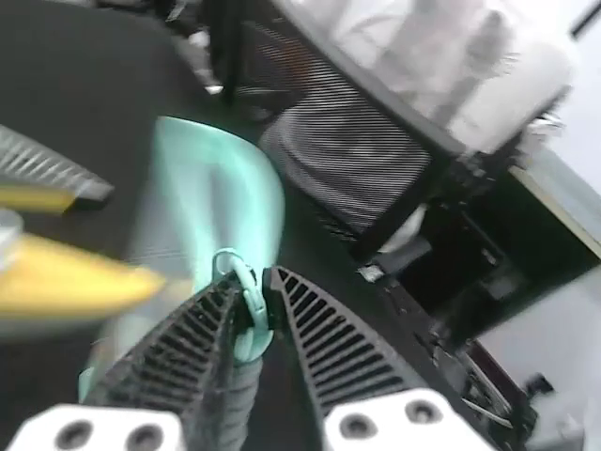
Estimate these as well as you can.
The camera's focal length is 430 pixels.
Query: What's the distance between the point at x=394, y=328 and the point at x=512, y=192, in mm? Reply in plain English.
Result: The direct distance between the point at x=394, y=328 and the point at x=512, y=192 works out to 1101 mm.
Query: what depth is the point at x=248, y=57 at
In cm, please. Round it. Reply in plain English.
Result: From where the picture was taken, the point at x=248, y=57 is about 72 cm away.
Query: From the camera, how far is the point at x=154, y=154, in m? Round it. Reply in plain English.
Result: Seen from the camera, the point at x=154, y=154 lies at a depth of 0.49 m.
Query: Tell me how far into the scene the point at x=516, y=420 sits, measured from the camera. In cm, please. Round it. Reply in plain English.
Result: The point at x=516, y=420 is at a depth of 140 cm.
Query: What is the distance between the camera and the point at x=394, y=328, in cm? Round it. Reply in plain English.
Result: Along the camera's viewing axis, the point at x=394, y=328 is 50 cm out.
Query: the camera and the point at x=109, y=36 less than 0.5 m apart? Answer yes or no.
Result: No.
